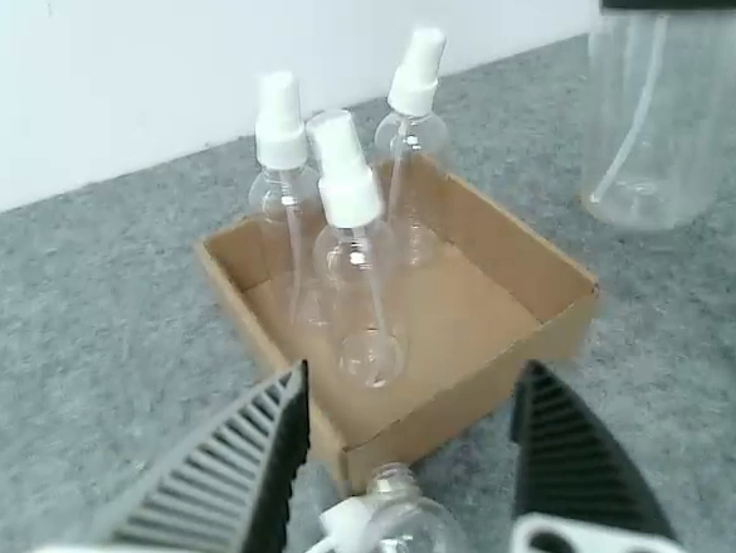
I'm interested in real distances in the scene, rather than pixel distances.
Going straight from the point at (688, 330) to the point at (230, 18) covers 36 cm.
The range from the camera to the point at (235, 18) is 41 cm.
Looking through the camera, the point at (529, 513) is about 8 cm away.
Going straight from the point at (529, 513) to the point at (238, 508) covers 4 cm.
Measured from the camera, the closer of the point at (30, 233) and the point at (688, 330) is the point at (688, 330).
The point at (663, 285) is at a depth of 33 cm.
